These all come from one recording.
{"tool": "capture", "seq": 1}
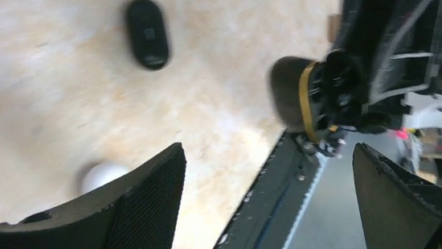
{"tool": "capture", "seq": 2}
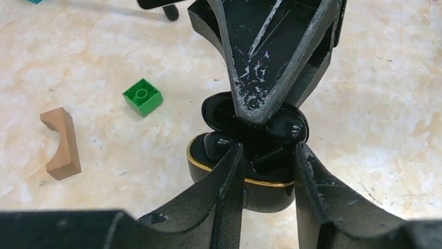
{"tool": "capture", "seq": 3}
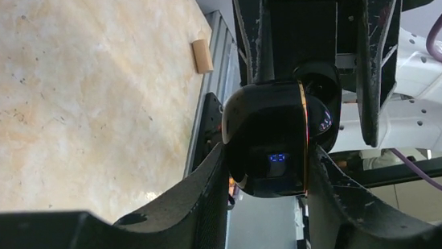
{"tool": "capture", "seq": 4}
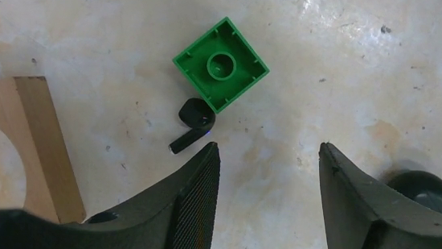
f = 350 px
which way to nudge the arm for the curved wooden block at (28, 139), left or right Left
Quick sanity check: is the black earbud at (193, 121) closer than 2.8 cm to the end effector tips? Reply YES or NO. NO
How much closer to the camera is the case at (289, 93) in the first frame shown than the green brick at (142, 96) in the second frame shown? 23.3 cm
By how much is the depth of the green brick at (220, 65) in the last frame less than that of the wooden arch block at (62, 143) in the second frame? 20.2 cm
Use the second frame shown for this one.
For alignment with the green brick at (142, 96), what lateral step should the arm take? 15.3 cm left
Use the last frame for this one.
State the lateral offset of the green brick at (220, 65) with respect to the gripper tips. 2.3 cm left
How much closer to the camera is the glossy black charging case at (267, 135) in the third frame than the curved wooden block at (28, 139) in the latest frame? 2.6 cm
